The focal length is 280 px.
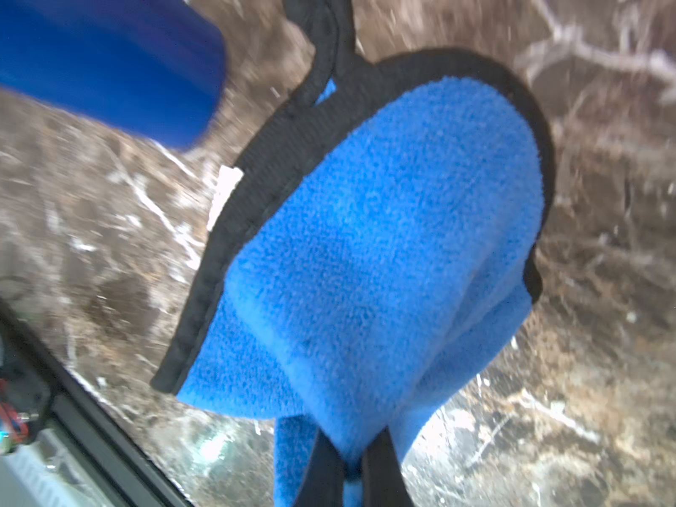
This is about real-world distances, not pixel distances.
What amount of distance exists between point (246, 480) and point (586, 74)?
1.091 feet

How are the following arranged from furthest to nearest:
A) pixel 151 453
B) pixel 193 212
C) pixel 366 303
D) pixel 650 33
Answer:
pixel 151 453
pixel 193 212
pixel 650 33
pixel 366 303

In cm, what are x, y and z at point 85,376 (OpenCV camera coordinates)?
(-23.8, 10.8, 28.3)

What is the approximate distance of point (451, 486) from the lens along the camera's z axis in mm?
172

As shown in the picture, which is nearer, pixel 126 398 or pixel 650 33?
pixel 650 33

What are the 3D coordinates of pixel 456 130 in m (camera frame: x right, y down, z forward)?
(0.028, -0.027, 0.064)

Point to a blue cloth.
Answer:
(379, 264)

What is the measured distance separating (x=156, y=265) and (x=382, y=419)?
0.244 meters

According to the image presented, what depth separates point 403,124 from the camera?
6.5 cm

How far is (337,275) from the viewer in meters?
0.069

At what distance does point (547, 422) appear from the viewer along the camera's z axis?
15.4 centimetres

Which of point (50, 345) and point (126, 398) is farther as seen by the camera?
point (50, 345)

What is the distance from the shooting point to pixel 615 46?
14.0 cm

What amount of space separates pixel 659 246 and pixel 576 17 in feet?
0.397

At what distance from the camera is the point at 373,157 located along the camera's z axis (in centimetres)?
6.6

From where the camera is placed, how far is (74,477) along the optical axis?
283 mm

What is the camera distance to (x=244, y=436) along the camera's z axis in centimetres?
22.3

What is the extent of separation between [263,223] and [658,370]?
203 mm
